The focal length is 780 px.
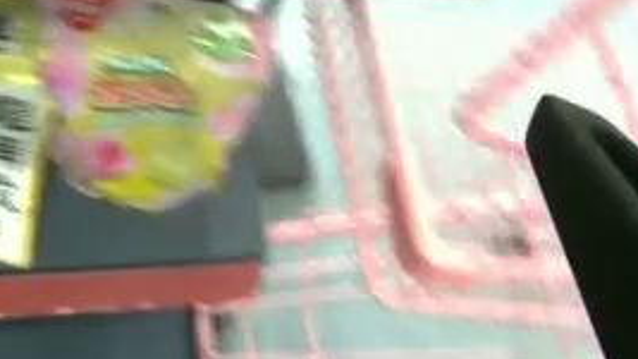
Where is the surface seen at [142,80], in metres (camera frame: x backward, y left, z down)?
(-0.564, 0.131, -0.073)

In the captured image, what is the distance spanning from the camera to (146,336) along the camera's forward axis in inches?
40.52

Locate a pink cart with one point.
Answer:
(426,235)

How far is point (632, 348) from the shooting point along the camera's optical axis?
11.0cm

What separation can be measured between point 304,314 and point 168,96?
67.4 centimetres

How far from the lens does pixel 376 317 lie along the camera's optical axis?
49.45 inches

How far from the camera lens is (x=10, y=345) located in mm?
964

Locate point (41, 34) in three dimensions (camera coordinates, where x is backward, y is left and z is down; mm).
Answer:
(-536, 200, -104)

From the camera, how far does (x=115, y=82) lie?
22.16 inches

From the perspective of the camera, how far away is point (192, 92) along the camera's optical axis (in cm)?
57.3

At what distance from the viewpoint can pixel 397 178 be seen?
511mm

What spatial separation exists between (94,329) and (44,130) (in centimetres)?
43.3

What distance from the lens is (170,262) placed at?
663mm

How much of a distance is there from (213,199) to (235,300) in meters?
0.093
